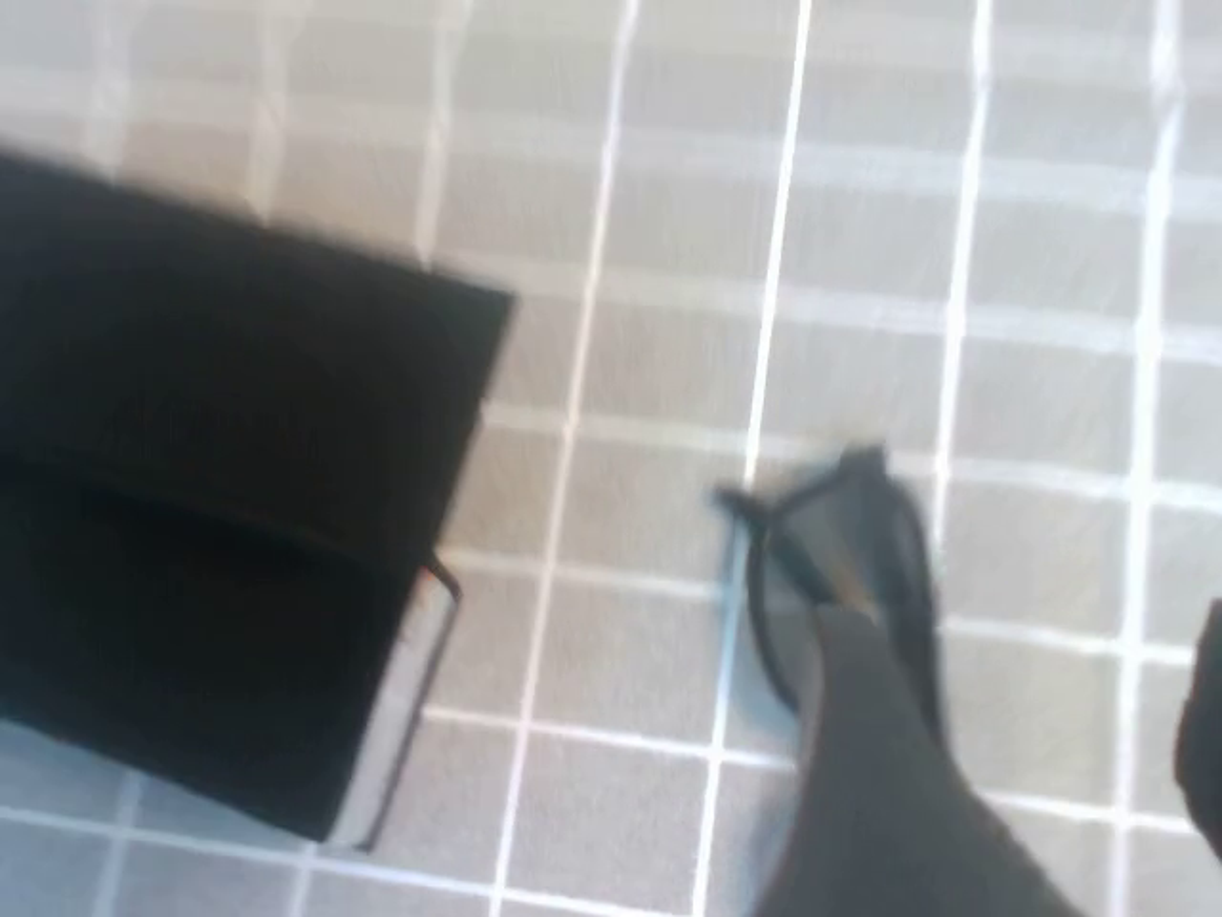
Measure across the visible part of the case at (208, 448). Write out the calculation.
Real span ≈ 13.9 cm
Opposite edges: (120, 761), (271, 228)
Span in pixels = √((271 − 120)² + (761 − 228)²) = 554 px
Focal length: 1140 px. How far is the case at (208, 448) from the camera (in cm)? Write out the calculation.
Distance = focal length × real span ÷ span in pixels = 1140 × 13.9 ÷ 554 = 28.6 cm
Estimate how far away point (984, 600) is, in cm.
30.2
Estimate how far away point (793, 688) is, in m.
0.298
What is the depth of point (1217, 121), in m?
0.331
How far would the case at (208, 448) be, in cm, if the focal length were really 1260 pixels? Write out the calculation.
Distance = focal length × real span ÷ span in pixels = 1260 × 13.9 ÷ 554 = 31.6 cm
